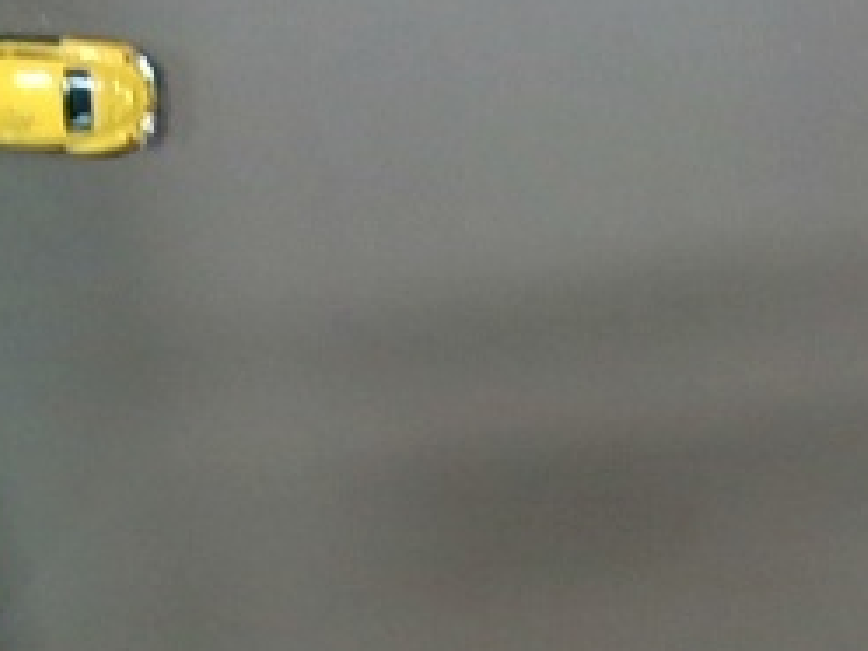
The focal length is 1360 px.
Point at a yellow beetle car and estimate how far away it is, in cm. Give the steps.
Pixel: (75, 96)
Endpoints: (21, 149), (26, 41)
Span in the image = √((26 - 21)² + (149 - 41)²) = 108 px
Physical span ≈ 4.4 cm
Distance = focal length × physical span / span in the image = 1360 × 4.4 / 108 = 55.4 cm
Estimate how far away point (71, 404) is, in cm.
59.6
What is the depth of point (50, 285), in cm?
58.7
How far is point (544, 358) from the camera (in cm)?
58.4
